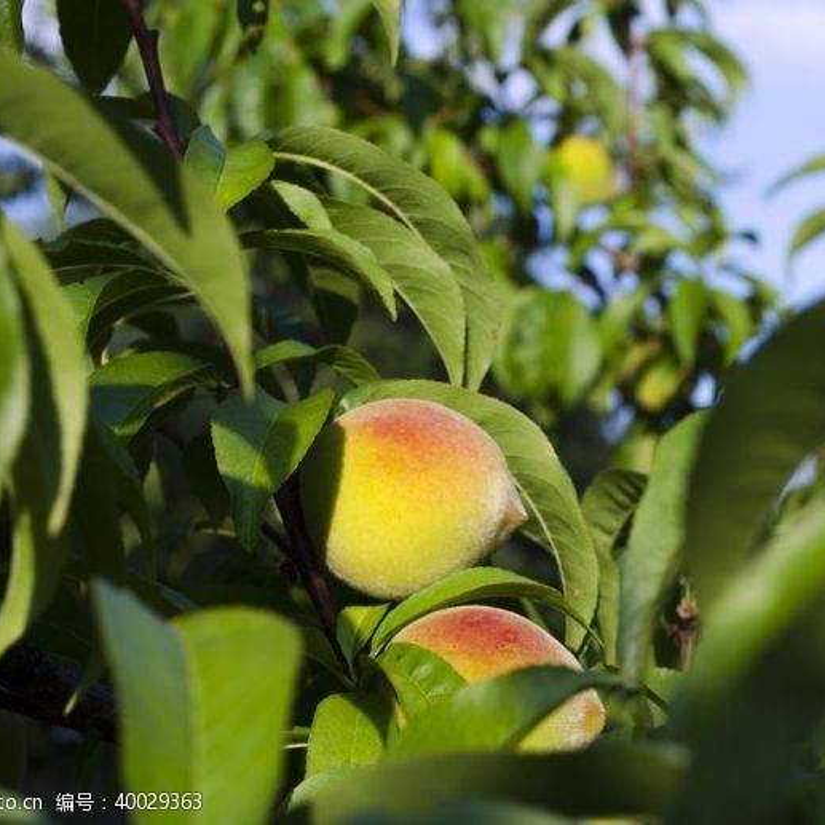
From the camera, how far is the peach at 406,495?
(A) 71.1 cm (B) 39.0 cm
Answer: A
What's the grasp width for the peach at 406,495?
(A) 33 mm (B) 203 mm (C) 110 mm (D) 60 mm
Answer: D
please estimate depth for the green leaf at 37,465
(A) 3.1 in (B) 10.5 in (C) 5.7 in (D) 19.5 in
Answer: D
